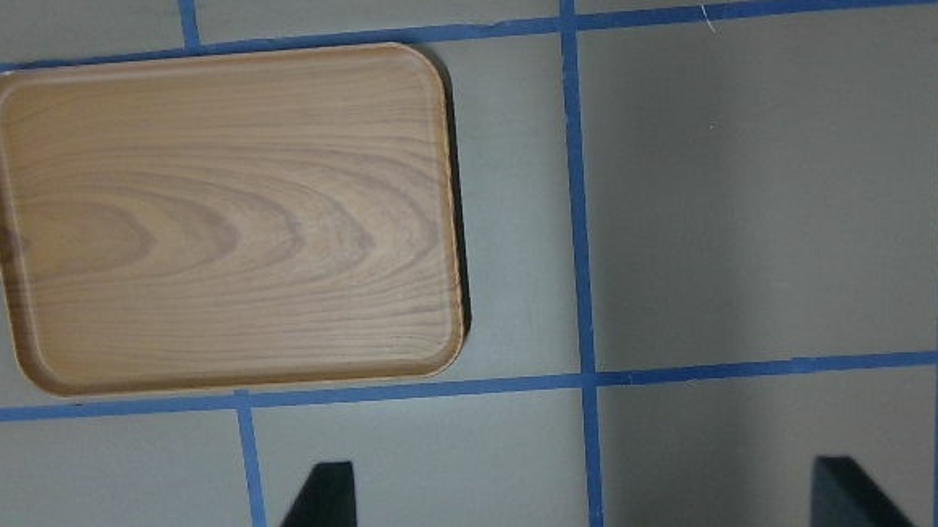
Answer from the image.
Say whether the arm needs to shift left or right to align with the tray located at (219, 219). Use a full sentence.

From the hand's current position, the tray located at (219, 219) is to the left.

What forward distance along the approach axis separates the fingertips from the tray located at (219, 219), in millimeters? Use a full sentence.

In the gripper's forward direction, the gap from the tips to the tray located at (219, 219) measures 338 millimeters.

